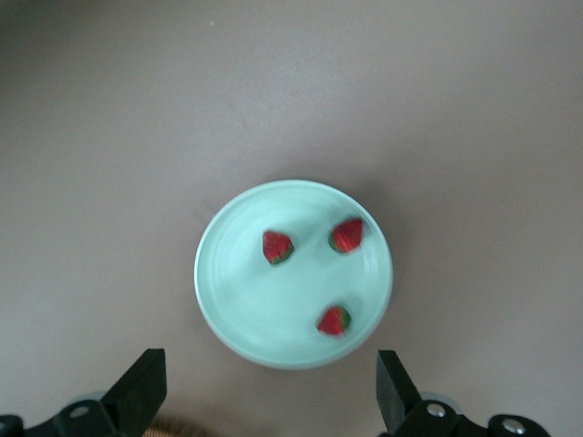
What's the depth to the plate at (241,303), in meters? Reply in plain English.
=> Seen from the camera, the plate at (241,303) lies at a depth of 0.377 meters.
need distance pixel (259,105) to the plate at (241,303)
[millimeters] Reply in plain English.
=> Going straight from pixel (259,105) to the plate at (241,303) covers 203 millimeters.
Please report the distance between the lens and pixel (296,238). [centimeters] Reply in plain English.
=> Measured from the camera, pixel (296,238) is 37.1 centimeters away.
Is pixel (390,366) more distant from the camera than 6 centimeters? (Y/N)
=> Y
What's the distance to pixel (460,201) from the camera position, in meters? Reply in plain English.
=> The distance between the lens and pixel (460,201) is 0.371 meters.
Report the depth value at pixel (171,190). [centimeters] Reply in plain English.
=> The distance from the camera to pixel (171,190) is 36.5 centimeters.
